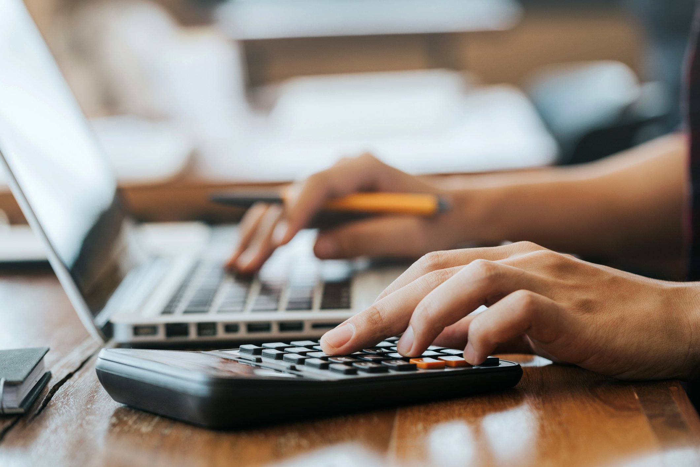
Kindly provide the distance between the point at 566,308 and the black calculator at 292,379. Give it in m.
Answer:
0.127 m
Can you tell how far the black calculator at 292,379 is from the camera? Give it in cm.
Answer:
38.2 cm
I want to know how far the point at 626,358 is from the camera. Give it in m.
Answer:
0.412 m
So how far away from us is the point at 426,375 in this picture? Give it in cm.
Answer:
39.9 cm
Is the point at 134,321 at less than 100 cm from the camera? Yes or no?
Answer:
Yes
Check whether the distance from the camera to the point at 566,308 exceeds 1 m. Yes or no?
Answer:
No
